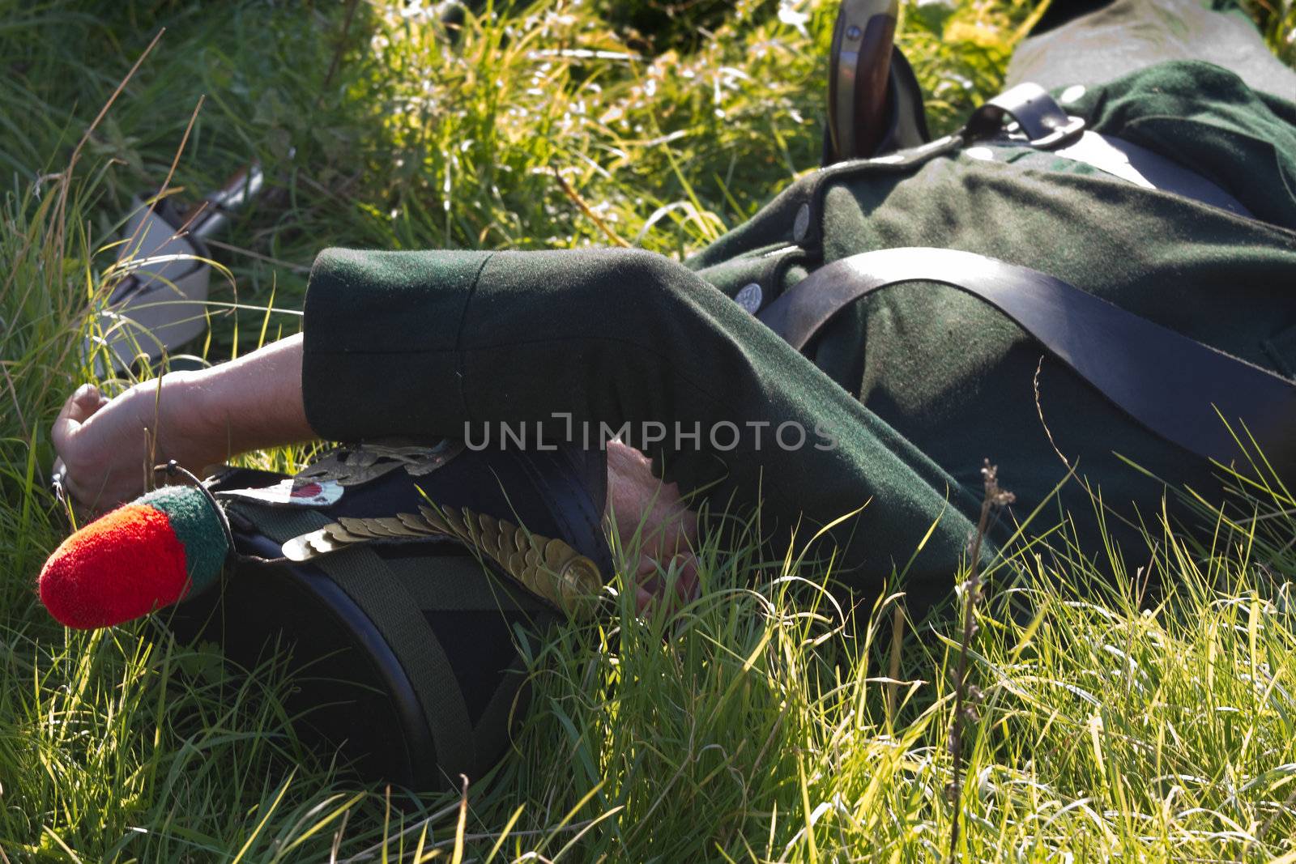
Give me the range from the camera to the red and green pompom at 135,559.
[1] 29 centimeters [2] 43 centimeters [3] 92 centimeters [4] 63 centimeters
3
Distance of pixel 773,489 from the lens?
[1] 62 centimeters [2] 106 centimeters [3] 179 centimeters [4] 304 centimeters
2
Which lies at a shorter distance from the camera: pixel 662,710 or pixel 1,529?
[1] pixel 662,710 [2] pixel 1,529
1
Estimate the distance between the camera and the gold braid cord on hat at 481,537.
[1] 211 centimeters [2] 49 centimeters [3] 24 centimeters [4] 101 centimeters
4
Need depth of pixel 449,302 from the camera.
[1] 181 centimeters [2] 103 centimeters
2
